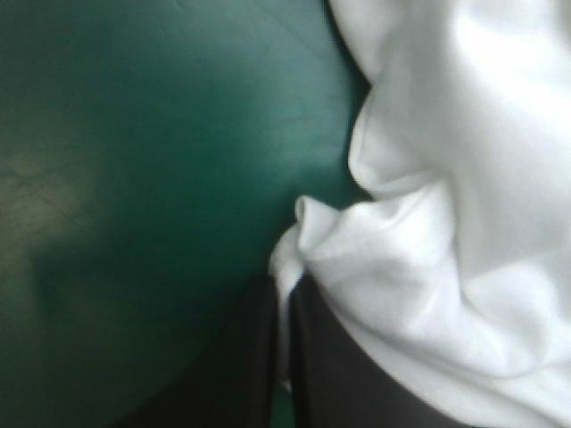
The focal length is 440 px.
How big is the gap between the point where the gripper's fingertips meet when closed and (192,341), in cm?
2.9

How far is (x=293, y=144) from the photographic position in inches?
4.54

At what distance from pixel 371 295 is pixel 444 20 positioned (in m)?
0.065

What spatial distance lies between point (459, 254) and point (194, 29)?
0.085 m

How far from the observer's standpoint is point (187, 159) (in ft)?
0.369

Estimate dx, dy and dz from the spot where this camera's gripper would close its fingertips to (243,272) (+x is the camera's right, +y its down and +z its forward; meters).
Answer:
(-0.012, -0.009, 0.001)

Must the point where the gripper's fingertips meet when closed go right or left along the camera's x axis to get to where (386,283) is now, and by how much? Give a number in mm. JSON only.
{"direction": "right", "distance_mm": 23}

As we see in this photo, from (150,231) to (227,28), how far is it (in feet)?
0.180

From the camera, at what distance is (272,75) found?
0.111 metres

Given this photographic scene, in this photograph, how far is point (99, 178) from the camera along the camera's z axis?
111mm

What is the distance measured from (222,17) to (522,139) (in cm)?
7.3

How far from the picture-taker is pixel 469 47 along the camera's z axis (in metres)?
0.095

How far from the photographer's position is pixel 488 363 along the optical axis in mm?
111

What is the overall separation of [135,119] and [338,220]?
0.183 ft

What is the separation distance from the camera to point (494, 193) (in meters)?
0.099

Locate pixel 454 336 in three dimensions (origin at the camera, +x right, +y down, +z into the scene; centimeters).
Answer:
(4.2, 3.5, 10.9)

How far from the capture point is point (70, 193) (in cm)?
11.0

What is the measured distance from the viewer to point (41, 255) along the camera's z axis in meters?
0.112

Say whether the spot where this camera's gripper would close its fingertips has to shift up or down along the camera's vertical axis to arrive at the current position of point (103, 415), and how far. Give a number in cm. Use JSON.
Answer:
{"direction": "down", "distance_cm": 3.1}

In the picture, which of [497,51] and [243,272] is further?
[243,272]

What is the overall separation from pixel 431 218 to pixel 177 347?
77mm

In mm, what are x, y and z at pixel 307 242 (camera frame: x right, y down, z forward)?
(6, 13, 109)

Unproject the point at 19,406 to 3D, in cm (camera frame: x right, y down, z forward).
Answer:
(-7.1, 5.8, 12.0)
